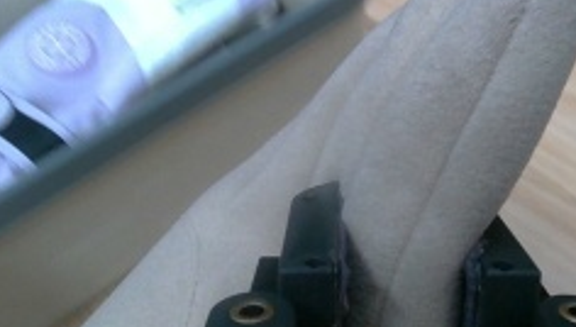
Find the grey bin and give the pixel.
x=123, y=128
